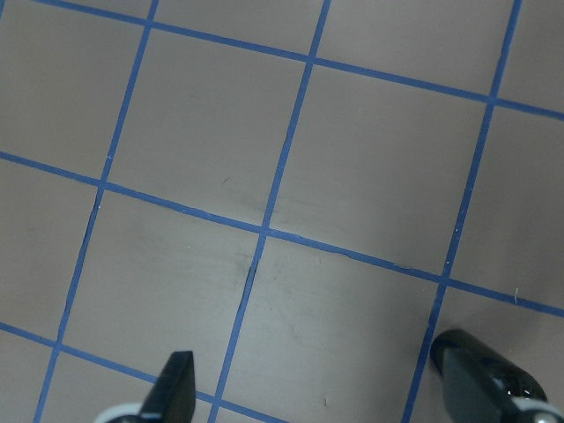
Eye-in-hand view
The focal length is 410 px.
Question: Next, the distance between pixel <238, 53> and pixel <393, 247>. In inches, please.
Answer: 13.2 inches

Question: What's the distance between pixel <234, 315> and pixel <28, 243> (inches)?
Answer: 12.5 inches

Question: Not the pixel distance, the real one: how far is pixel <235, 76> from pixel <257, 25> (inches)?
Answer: 3.0 inches

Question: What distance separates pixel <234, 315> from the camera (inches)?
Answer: 21.6 inches

